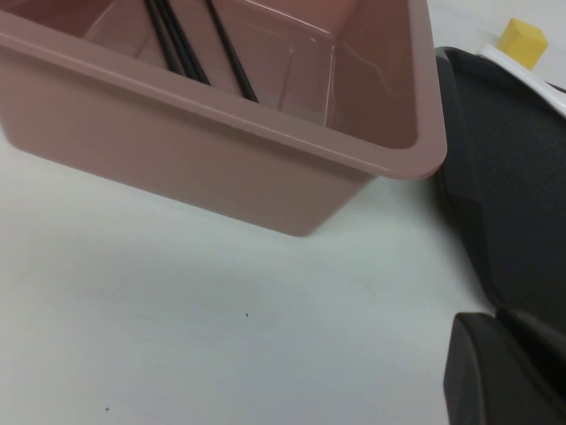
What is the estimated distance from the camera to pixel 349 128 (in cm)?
32.8

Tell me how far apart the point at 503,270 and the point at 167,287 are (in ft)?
0.649

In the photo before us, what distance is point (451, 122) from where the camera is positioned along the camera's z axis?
1.214 ft

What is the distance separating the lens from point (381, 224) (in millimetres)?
317

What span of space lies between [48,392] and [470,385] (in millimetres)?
156

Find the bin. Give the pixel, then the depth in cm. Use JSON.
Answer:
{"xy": [201, 148], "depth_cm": 22.7}

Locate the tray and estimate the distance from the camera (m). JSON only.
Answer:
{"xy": [555, 225], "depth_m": 0.368}

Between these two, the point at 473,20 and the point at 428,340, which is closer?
the point at 428,340

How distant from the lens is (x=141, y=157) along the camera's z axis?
24.4 centimetres

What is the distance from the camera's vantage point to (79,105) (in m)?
0.218

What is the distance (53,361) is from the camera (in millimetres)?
201

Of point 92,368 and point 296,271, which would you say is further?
point 296,271

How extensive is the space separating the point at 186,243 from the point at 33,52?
0.108m

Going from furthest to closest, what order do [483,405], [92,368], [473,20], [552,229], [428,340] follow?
[473,20]
[552,229]
[428,340]
[92,368]
[483,405]

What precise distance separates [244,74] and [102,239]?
17.7 centimetres

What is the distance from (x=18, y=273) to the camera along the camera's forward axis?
0.220m

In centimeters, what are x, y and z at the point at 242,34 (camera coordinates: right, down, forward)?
(-3.1, -13.7, 41.2)

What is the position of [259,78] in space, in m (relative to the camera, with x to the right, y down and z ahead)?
(-0.017, -0.095, 0.379)

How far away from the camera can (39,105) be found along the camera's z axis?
22.3cm
